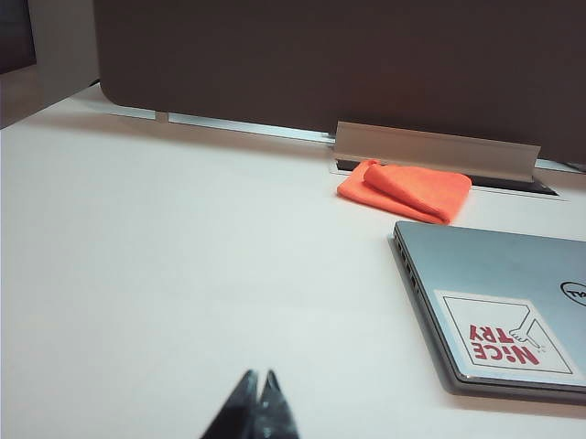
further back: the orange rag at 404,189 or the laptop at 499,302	the orange rag
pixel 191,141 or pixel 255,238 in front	pixel 255,238
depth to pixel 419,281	390 millimeters
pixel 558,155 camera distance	806 millimeters
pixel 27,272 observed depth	365 millimeters
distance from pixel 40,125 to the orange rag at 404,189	595 millimeters
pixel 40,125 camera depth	691 millimeters
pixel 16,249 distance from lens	391 millimeters
